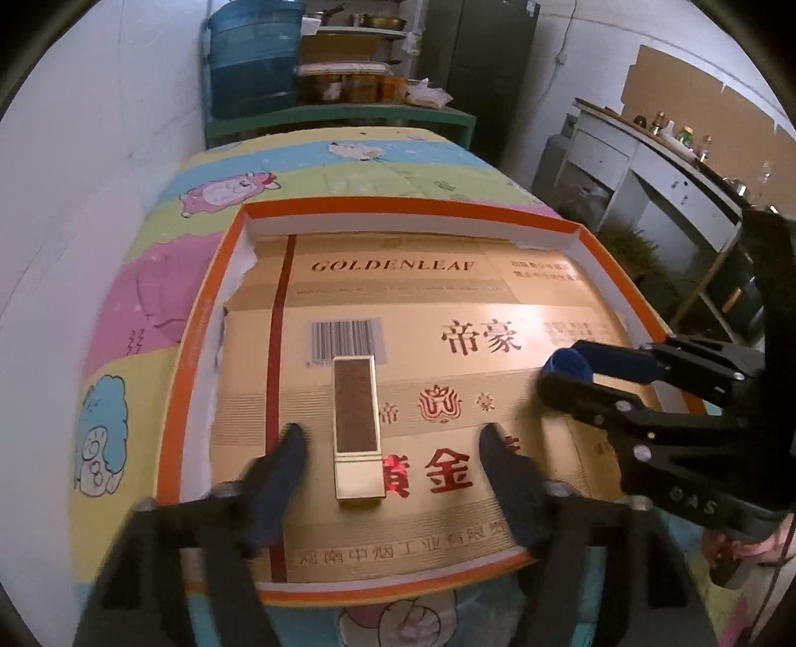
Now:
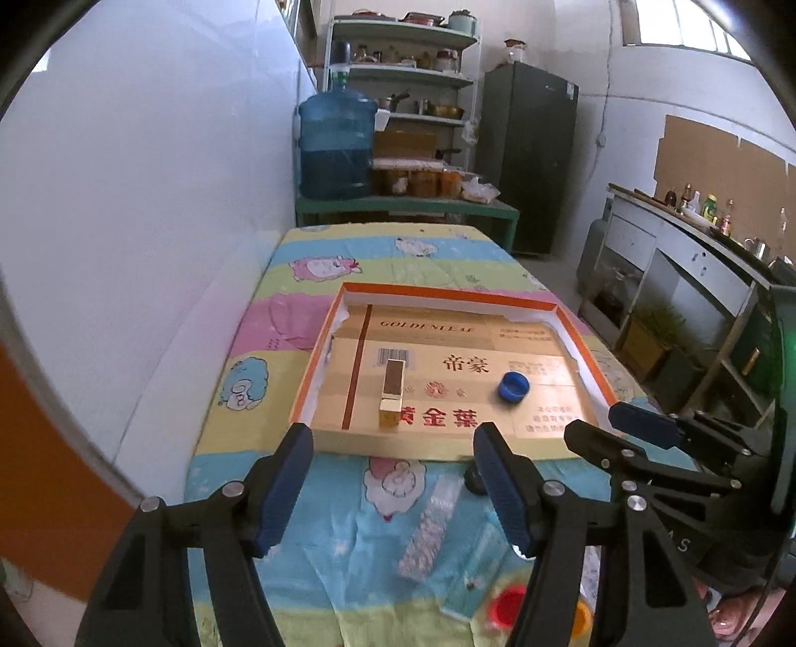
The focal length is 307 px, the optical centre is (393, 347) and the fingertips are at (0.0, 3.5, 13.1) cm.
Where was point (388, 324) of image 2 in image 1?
[327, 268]
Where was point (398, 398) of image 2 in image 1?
[373, 450]
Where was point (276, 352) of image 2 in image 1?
[139, 356]
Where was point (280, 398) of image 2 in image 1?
[147, 462]
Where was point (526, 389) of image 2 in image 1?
[589, 377]
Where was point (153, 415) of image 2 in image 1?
out of view
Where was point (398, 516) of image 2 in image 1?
out of view
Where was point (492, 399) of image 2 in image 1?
[541, 406]
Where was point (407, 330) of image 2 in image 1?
[362, 276]
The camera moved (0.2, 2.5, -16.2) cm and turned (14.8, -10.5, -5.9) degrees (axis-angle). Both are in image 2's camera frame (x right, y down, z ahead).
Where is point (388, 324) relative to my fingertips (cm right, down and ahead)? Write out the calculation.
Same point in image 1: (327, 268)
Lens distortion: too large to triangulate
Depth by eye ≈ 36.6 cm
Right of the camera = (x - centre x) * depth / focal length = (388 - 393) * 36.6 / 307 = -0.6 cm
Down from the camera = (y - centre y) * depth / focal length = (324 - 347) * 36.6 / 307 = -2.7 cm
From the fingertips = (right, down, depth) - fingertips = (-0.6, -2.7, 36.6) - (0.0, 3.5, 13.1) = (-0.6, -6.2, 23.5) cm
Between the fingers? no
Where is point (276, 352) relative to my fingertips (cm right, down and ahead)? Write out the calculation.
Same point in image 1: (139, 356)
Lens distortion: too large to triangulate
Depth by eye ≈ 31.9 cm
Right of the camera ≈ -12.8 cm
Down from the camera ≈ 0.5 cm
From the fingertips = (right, down, depth) - fingertips = (-12.8, 0.5, 31.9) - (0.0, 3.5, 13.1) = (-12.8, -3.0, 18.8) cm
Between the fingers? no
